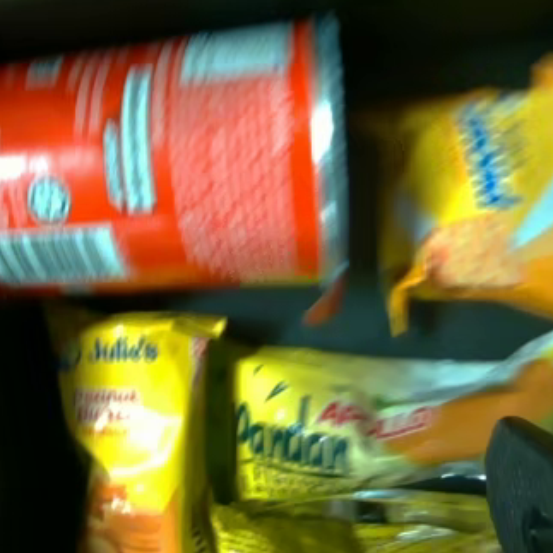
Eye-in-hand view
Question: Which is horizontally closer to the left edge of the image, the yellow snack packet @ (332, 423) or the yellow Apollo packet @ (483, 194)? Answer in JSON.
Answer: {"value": "the yellow snack packet"}

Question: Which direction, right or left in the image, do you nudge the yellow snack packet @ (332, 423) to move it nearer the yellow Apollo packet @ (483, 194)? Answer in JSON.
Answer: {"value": "right"}

